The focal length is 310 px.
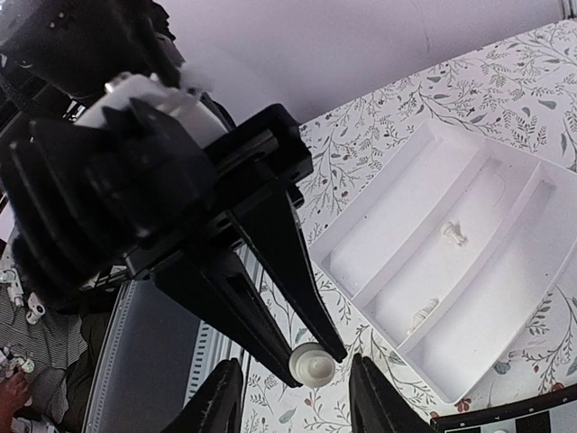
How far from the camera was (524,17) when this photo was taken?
42.2 centimetres

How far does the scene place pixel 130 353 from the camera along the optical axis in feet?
1.93

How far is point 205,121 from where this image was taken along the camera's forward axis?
0.10 m

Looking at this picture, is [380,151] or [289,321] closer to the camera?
[289,321]

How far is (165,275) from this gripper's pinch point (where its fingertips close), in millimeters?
58

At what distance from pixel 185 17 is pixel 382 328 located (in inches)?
27.03

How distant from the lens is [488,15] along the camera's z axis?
0.45 m

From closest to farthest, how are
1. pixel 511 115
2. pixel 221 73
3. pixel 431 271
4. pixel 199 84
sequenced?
pixel 199 84 < pixel 431 271 < pixel 511 115 < pixel 221 73

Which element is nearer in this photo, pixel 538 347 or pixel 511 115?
pixel 538 347

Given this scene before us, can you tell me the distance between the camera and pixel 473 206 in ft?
1.06

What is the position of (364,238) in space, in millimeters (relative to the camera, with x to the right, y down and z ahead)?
(100, 32, 401)

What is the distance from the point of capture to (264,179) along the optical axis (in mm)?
112

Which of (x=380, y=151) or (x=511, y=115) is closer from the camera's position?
(x=511, y=115)

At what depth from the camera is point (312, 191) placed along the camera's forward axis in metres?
0.52

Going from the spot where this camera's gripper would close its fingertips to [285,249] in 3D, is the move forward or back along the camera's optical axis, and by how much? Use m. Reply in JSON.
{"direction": "forward", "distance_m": 0.019}

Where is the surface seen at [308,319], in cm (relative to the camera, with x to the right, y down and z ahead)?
(0.7, 4.1, 11.5)

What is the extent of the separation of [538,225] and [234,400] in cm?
33.8

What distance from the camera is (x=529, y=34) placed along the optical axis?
1.292ft

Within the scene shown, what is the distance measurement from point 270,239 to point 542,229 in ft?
1.02

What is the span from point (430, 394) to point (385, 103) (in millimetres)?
486

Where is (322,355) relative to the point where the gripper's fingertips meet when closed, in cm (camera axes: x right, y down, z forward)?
(1.2, 0.4, 1.9)

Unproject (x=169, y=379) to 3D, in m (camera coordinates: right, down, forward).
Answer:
(-0.213, 0.293, 0.465)

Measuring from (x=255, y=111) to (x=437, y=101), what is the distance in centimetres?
44.9

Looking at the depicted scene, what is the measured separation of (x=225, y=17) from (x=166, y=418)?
77.4 cm

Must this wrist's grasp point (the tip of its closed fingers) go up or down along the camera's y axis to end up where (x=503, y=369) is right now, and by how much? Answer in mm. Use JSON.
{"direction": "down", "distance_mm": 92}

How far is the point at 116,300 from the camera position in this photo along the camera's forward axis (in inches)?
30.68

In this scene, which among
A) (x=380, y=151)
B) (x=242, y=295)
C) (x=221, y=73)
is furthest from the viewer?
(x=221, y=73)
